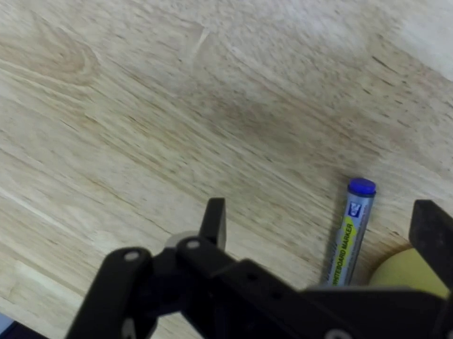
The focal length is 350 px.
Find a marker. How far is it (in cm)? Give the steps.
Position in the image: (361, 186)
Edge pixels: (338, 229), (363, 235)
Apparent size = √((363 - 338)² + (235 - 229)²) = 26 px
True size ≈ 1.7 cm
Distance = focal length × true size / apparent size = 350 × 1.7 / 26 = 22.9 cm
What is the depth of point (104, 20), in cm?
22.7
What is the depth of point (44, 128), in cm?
25.8
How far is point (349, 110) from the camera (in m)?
0.226
